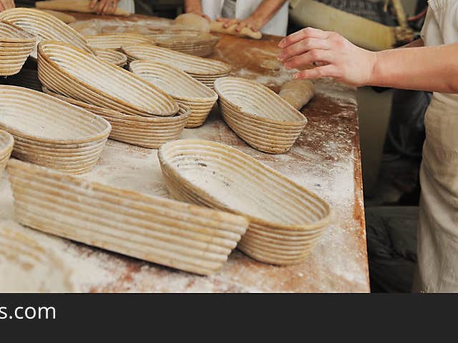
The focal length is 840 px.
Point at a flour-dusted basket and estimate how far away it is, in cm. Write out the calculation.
Position in the image: (124, 219)
Opposite edges: (12, 189), (233, 247)
Size in the image = √((233 - 12)² + (247 - 189)²) = 228 px
Actual size ≈ 35.5 cm
Distance = focal length · actual size / size in the image = 840 · 35.5 / 228 = 130.8 cm
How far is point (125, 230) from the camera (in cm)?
130.2
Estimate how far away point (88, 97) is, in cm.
156.2
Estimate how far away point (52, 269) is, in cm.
124.0
